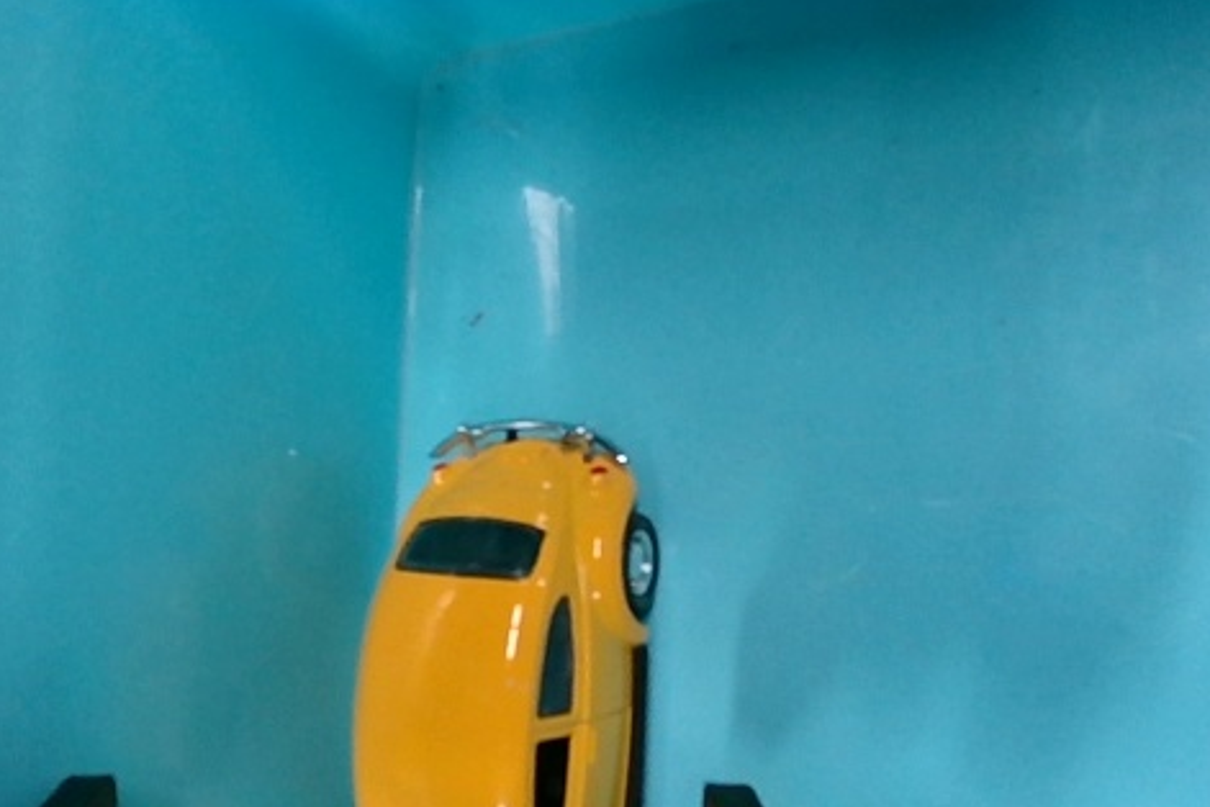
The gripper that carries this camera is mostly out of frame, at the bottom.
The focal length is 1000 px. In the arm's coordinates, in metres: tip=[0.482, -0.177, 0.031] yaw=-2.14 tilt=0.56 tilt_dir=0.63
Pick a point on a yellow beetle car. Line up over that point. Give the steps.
Yellow beetle car: at (504, 738)
Where the gripper would land: (418, 805)
Offset right in the picture ~ 0.016 m
Offset up in the picture ~ 0.012 m
Picture right, in the arm's axes = (cos(yaw), sin(yaw)) = (cos(-2.14), sin(-2.14)) = (-0.539, -0.842)
Picture up, in the arm's axes = (-sin(yaw), cos(yaw)) = (0.842, -0.539)
Move = offset right * picture right + offset up * picture up = 0.016 * (-0.539, -0.842) + 0.012 * (0.842, -0.539) = (0.001, -0.020) m
Target = tip + move = (0.482, -0.177) + (0.001, -0.020) = (0.483, -0.197) m
Length of the move = sqrt(0.001**2 + (-0.020)**2) = 0.02002 m
Lined up before the move (within 0.02 m)? 0.02002 >= 0.02, so no
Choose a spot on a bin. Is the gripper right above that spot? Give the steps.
Bin: at (147, 337)
Where the gripper would land: (418, 805)
Offset right in the picture ~ -0.030 m
Offset up in the picture ~ 0.076 m
Picture right, in the arm's axes = (cos(yaw), sin(yaw)) = (cos(-2.14), sin(-2.14)) = (-0.539, -0.842)
Picture up, in the arm's axes = (-sin(yaw), cos(yaw)) = (0.842, -0.539)
Move = offset right * picture right + offset up * picture up = -0.030 * (-0.539, -0.842) + 0.076 * (0.842, -0.539) = (0.080, -0.016) m
Target = tip + move = (0.482, -0.177) + (0.080, -0.016) = (0.562, -0.193) m
Length of the move = sqrt(0.080**2 + (-0.016)**2) = 0.082 m
Lined up (within 0.02 m)? 0.082 >= 0.02, so no
